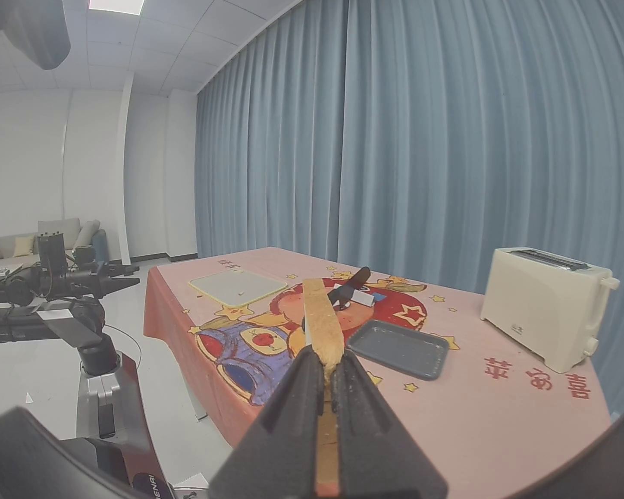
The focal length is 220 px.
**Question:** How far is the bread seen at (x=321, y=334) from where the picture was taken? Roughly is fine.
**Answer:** around 10 centimetres

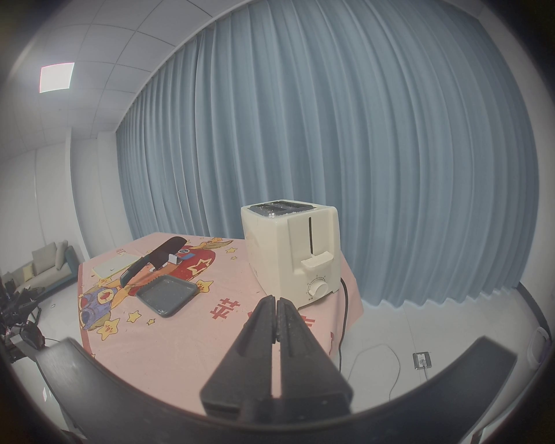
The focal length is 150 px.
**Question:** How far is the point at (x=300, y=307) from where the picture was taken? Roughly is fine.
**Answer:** around 23 centimetres

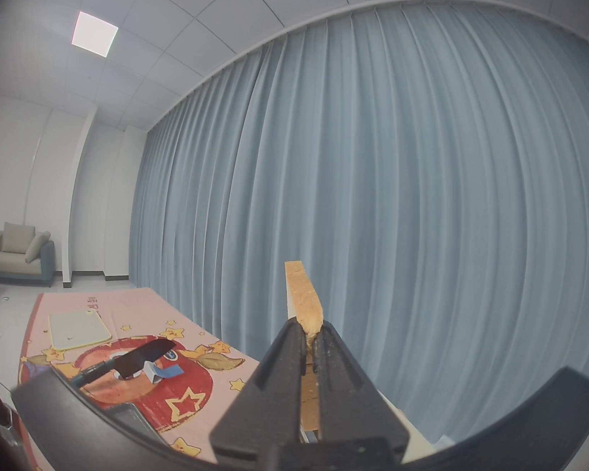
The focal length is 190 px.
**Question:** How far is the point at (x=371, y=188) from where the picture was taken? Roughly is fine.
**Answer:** around 80 centimetres

